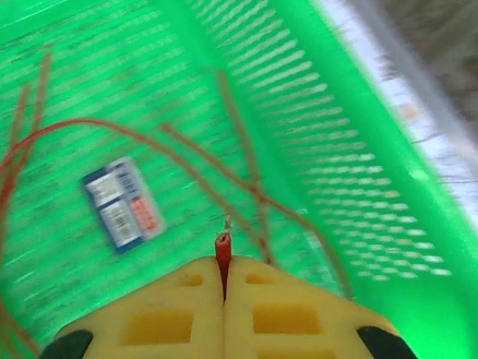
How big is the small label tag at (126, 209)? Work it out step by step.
Physical size ≈ 5.3 cm
Edges: (105, 167), (142, 241)
Apparent size = √((142 − 105)² + (241 − 167)²) = 83 px
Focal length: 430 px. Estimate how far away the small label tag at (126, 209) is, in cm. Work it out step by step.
Depth = focal length × physical size / apparent size = 430 × 5.3 / 83 = 27.5 cm
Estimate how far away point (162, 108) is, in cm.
29.4
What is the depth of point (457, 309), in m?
0.20
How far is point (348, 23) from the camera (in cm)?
34.3
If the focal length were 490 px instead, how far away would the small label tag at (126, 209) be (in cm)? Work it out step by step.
Depth = focal length × physical size / apparent size = 490 × 5.3 / 83 = 31.3 cm
